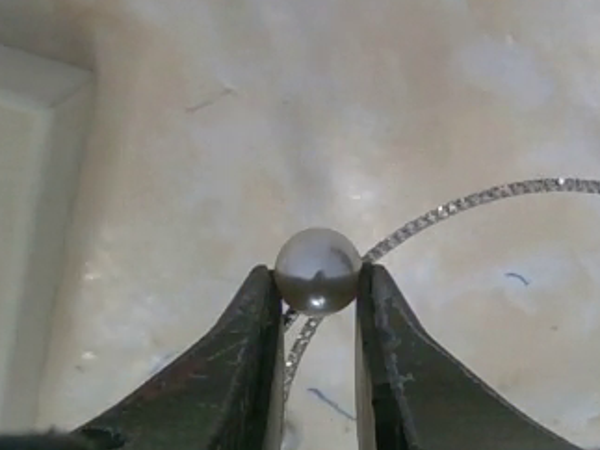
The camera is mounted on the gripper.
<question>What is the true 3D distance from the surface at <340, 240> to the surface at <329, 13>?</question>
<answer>approximately 70 mm</answer>
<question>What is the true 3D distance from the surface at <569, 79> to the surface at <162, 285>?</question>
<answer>approximately 122 mm</answer>
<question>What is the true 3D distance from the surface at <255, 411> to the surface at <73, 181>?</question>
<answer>approximately 138 mm</answer>
